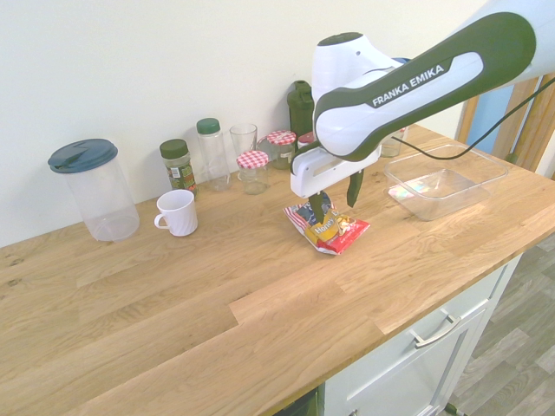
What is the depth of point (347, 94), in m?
0.415
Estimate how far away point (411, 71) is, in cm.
35.0
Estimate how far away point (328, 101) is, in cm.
43.5
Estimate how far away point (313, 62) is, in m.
0.522
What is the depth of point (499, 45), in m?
0.297
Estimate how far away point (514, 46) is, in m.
0.293
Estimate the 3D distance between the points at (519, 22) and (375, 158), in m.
0.394
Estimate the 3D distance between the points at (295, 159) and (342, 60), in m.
0.170
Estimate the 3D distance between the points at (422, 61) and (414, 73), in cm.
1.3
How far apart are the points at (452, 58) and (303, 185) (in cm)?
32.0
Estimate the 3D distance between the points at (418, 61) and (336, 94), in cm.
10.8
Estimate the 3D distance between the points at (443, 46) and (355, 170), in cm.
34.9
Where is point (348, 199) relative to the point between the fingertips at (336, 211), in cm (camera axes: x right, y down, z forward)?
2.7, -2.6, 1.4
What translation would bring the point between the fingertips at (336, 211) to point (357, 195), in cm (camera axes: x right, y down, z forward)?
4.2, -3.5, -0.8
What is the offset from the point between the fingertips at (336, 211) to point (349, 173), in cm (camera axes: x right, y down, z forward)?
1.0, -7.4, -7.5
